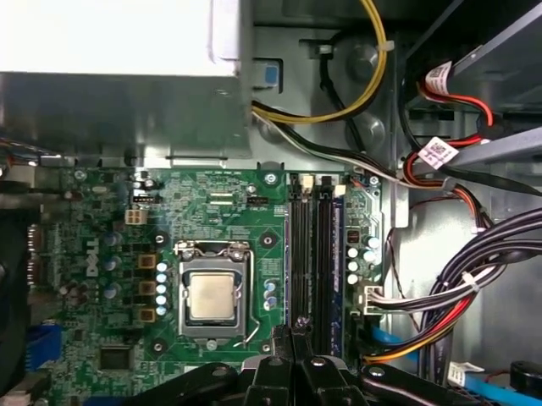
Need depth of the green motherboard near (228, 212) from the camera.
~0.235 m.
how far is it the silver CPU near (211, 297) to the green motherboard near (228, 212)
~0.059 m.
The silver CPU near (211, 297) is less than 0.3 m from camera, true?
Yes.
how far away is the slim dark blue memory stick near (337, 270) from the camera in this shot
~0.220 m.
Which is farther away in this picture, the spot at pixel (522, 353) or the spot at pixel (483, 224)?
The spot at pixel (522, 353).
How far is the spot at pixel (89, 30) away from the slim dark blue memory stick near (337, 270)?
~0.183 m.
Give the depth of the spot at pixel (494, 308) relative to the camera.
~0.258 m.
